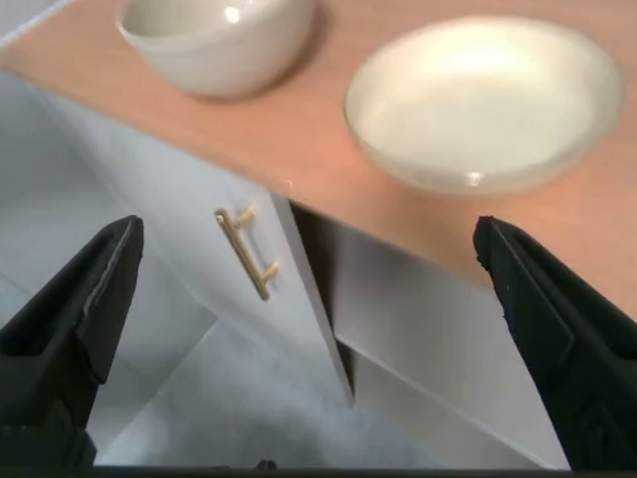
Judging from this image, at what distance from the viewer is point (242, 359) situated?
3.426ft

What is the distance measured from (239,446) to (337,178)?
33.09 inches

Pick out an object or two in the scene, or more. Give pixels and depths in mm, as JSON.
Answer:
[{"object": "dish", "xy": [481, 100], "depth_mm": 288}]

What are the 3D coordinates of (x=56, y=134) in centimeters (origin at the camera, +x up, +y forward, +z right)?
(15.9, 62.4, -39.9)

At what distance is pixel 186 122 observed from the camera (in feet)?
1.154

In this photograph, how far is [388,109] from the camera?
29.2 cm

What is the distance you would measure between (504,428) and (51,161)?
0.707 m

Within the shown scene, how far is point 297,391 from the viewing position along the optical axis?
0.981 metres

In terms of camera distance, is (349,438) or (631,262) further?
(349,438)

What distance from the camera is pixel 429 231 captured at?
243mm

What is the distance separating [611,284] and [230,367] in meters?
0.948

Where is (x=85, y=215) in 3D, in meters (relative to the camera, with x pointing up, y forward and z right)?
(0.040, 0.713, -0.401)

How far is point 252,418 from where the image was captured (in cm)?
96.3

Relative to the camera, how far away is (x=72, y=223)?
0.700 m

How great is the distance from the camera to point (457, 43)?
30.2 cm

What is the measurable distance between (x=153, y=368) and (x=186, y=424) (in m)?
0.150

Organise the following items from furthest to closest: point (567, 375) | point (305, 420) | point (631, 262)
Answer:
point (305, 420), point (631, 262), point (567, 375)

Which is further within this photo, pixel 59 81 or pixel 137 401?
pixel 137 401
